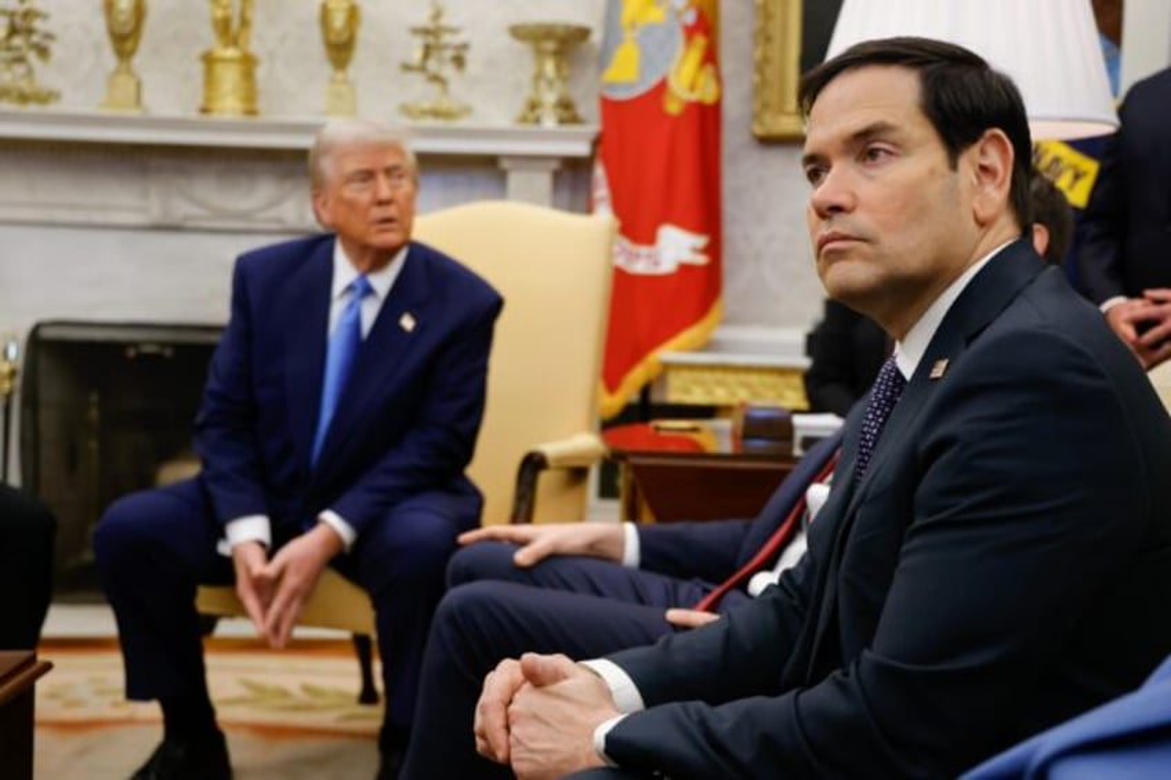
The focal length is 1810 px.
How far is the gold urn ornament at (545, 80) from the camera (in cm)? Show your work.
Endpoints: (550, 22), (550, 126)
True size ~ 32.6 cm
Size in the image = 126 - 22 = 104 px
Depth = focal length * true size / size in the image = 1810 * 32.6 / 104 = 567.4 cm
